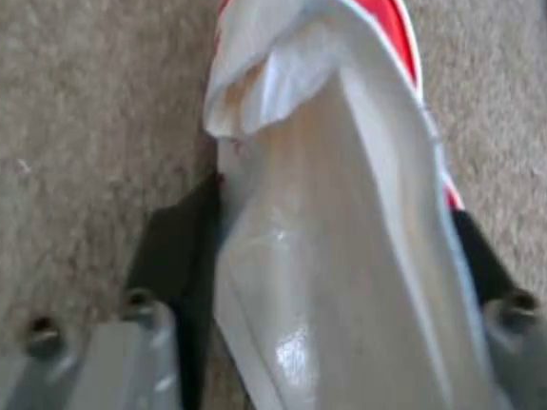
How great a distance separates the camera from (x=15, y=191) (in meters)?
0.107

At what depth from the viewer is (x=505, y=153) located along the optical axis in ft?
0.771

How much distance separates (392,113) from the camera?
0.110 meters

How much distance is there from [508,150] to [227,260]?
0.179 m

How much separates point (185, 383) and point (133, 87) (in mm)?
67

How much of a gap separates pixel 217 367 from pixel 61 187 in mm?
53

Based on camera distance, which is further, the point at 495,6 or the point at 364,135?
the point at 495,6

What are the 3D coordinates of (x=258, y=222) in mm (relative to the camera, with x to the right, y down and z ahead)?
(-4, 3, 121)

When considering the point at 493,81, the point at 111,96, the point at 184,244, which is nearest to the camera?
the point at 184,244

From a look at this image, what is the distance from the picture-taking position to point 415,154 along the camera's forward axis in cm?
10.9

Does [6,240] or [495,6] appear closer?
[6,240]

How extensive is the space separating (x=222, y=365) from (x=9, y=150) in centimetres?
6.7

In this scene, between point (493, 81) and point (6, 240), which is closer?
point (6, 240)

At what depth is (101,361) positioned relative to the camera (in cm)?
7.1

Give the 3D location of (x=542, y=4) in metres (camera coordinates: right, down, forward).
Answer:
(0.168, -0.094, 0.291)

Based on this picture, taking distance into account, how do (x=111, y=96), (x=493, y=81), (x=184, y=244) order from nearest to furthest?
(x=184, y=244)
(x=111, y=96)
(x=493, y=81)

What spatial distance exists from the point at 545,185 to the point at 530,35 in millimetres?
71

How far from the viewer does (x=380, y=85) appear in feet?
0.362

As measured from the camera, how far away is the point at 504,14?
0.261 meters

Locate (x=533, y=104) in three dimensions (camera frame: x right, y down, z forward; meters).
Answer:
(0.146, -0.042, 0.261)

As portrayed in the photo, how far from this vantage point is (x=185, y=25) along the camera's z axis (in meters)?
0.140

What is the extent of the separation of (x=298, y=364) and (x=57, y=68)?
84 mm

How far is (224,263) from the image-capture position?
0.120 meters
